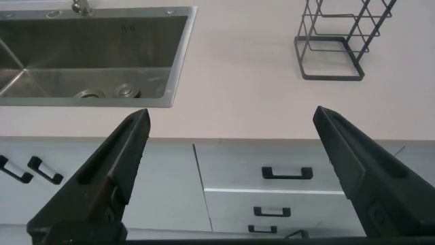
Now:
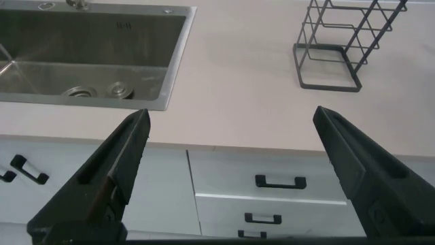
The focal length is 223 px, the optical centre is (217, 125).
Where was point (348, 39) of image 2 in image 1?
[349, 29]
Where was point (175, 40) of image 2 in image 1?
[178, 40]
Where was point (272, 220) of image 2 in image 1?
[281, 213]
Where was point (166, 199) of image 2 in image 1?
[175, 195]
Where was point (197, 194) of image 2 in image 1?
[206, 189]
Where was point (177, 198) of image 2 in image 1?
[186, 194]
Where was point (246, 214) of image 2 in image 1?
[255, 208]
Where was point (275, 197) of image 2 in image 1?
[283, 189]
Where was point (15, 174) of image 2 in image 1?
[32, 175]
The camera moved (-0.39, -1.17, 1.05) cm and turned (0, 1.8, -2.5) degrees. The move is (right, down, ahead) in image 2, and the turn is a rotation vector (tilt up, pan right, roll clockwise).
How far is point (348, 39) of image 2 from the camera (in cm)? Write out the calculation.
Same point in image 1: (349, 29)
Lens distortion: small
Corrected for the turn = (349, 29) rotated by (0, -1.8, 2.5) degrees = (344, 36)
Parallax in x = 344 - 348 = -4 px, too small to triangulate
Estimated depth ~ 59.8 cm
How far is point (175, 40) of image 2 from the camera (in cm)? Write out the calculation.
Same point in image 1: (178, 40)
Lens distortion: small
Corrected for the turn = (178, 40) rotated by (0, -1.8, 2.5) degrees = (175, 38)
Parallax in y = 38 - 40 = -2 px, too small to triangulate
Estimated depth ~ 68.6 cm
